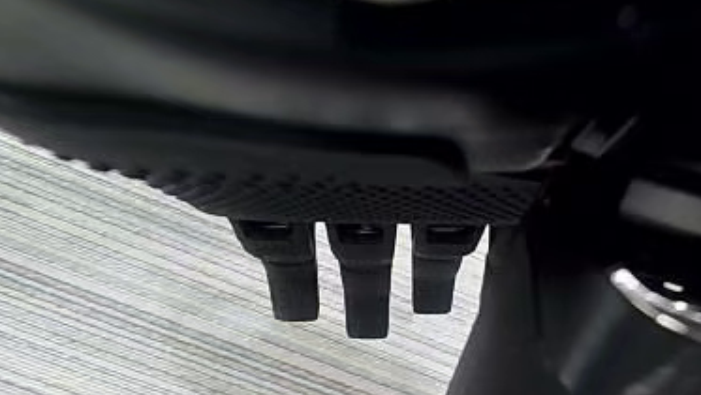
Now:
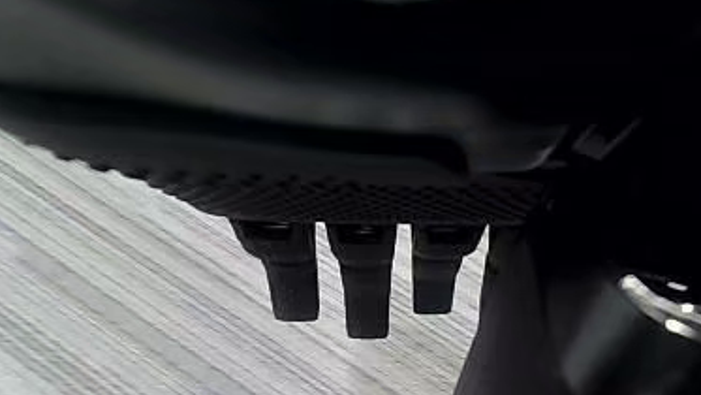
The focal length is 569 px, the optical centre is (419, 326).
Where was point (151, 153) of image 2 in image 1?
on the gripper
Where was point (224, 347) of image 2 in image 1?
out of view
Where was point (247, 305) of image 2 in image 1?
[7, 393]
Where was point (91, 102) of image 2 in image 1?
on the gripper
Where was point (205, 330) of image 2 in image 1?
out of view
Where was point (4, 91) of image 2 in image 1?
on the gripper
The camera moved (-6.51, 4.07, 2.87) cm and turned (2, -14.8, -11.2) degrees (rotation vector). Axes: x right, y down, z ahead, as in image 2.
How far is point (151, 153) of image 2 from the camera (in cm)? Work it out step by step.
Match in image 1: it moves with the camera, so can't triangulate
Estimated depth ~ 6.5 cm
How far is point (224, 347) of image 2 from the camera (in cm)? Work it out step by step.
Match in image 1: out of view, so can't triangulate
Estimated depth ~ 55.1 cm
